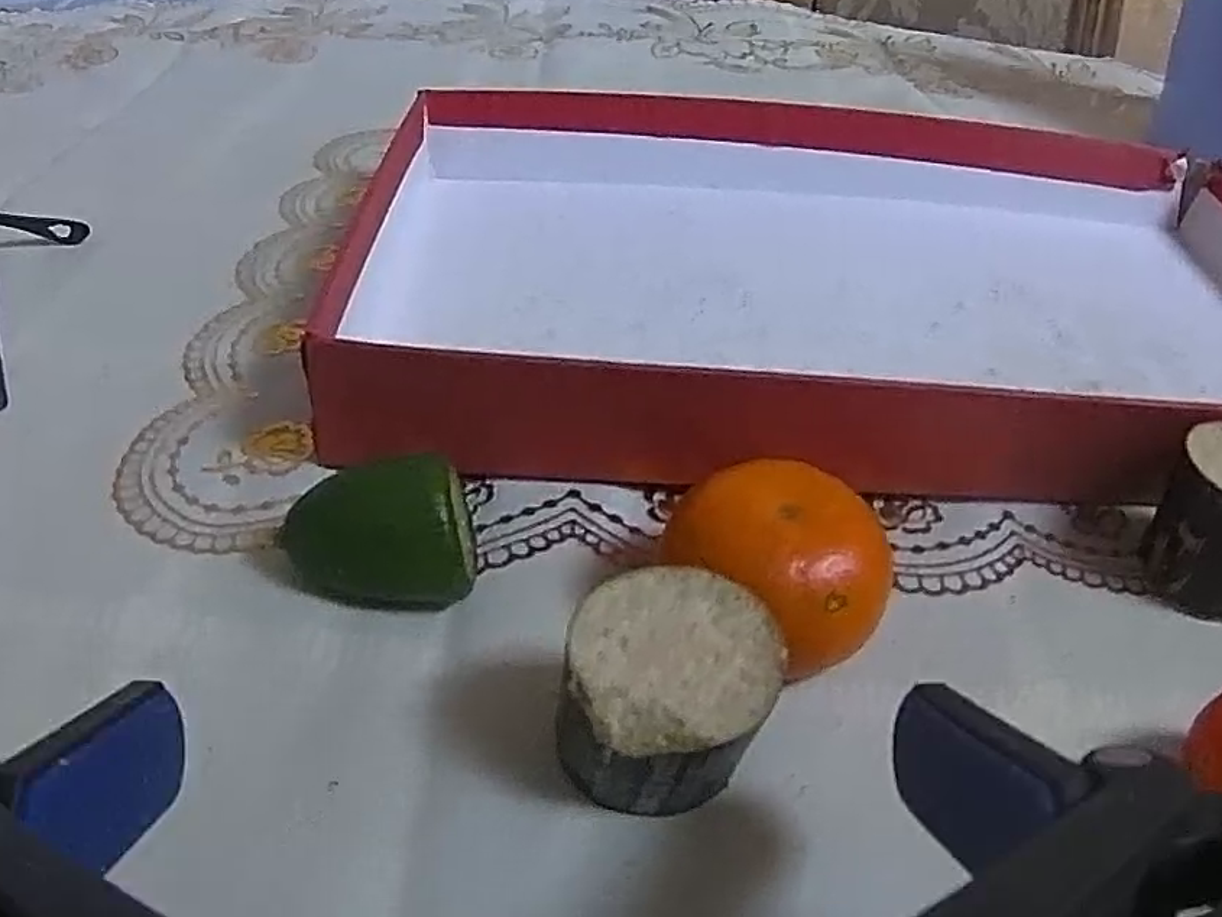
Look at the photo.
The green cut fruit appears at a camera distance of 20.4 centimeters.
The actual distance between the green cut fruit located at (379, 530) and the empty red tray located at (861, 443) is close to 10.7 centimeters.
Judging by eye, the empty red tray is 23.4 centimeters from the camera.
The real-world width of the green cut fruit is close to 3.8 centimeters.
